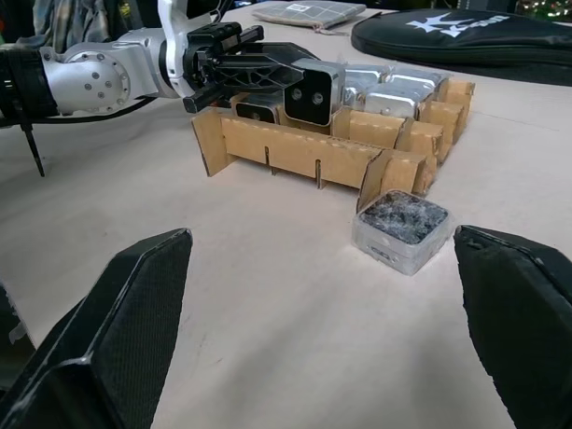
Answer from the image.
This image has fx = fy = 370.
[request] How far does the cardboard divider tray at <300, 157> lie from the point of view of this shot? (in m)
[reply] 0.274 meters.
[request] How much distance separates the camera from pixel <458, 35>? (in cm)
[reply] 45.0 centimeters.
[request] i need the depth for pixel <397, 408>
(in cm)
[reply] 14.6 centimeters.
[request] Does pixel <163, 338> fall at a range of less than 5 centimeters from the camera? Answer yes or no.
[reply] No.
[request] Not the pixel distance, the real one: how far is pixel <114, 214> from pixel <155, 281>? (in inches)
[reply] 8.8 inches.
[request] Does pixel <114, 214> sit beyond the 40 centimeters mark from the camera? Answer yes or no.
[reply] No.
